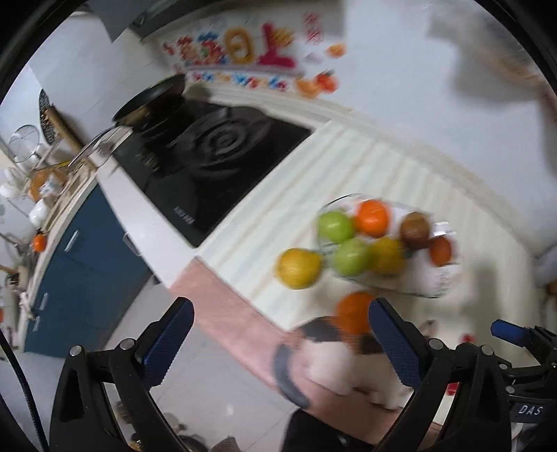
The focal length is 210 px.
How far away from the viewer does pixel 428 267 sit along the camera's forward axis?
307 millimetres

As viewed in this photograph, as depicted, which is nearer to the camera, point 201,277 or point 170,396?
point 201,277

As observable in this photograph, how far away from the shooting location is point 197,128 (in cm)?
50.6

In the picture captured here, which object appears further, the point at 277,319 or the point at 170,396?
the point at 170,396

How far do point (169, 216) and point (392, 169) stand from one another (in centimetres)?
50.9

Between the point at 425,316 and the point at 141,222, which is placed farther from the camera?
the point at 141,222

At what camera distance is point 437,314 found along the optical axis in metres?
0.28

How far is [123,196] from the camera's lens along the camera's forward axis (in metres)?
0.50

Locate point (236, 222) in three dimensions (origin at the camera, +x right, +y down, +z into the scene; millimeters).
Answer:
(-84, -26, 403)

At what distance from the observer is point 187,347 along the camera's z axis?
101.8 centimetres

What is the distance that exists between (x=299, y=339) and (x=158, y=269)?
1.002ft

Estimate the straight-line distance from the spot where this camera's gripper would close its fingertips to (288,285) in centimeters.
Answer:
17.6

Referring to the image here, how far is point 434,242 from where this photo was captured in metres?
0.28

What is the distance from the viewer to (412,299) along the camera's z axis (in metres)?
0.30

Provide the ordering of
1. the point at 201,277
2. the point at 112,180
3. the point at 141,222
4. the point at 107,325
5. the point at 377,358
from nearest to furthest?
the point at 377,358, the point at 201,277, the point at 141,222, the point at 112,180, the point at 107,325

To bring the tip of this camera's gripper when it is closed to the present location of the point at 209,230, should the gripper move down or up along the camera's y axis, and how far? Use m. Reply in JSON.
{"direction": "up", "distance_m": 0.045}

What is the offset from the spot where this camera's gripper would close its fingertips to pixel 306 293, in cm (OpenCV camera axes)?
(4.2, 5.6, 20.0)

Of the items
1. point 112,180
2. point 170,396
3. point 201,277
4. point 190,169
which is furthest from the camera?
point 170,396

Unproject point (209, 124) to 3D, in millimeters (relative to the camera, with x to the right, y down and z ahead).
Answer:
(-199, -314, 519)

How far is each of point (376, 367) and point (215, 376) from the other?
1006 mm

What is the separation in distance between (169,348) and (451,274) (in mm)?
404

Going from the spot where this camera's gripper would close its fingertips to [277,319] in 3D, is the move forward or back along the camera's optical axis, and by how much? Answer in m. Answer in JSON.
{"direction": "forward", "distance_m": 0.188}

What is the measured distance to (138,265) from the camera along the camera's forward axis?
3.580 ft

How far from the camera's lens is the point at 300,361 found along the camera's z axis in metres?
0.28

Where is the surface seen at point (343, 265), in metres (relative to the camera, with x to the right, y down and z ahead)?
(0.089, 0.041, 0.288)

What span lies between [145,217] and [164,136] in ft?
1.10

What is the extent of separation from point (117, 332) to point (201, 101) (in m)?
1.54
